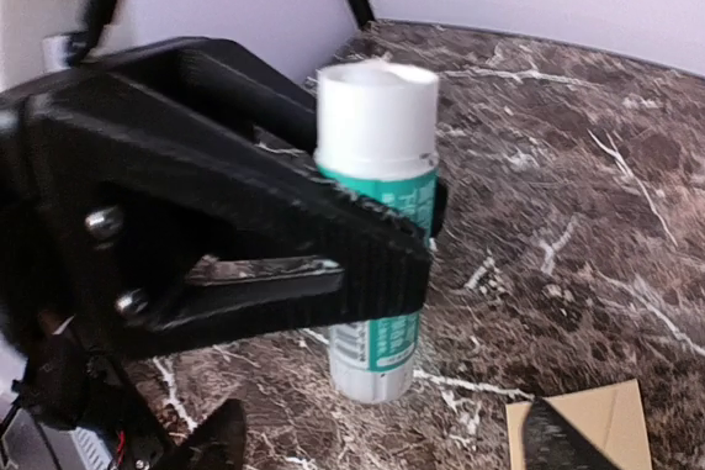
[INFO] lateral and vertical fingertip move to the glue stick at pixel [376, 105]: 0 centimeters left and 7 centimeters up
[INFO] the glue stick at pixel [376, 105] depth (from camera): 7 centimeters
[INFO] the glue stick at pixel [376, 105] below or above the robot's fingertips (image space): above
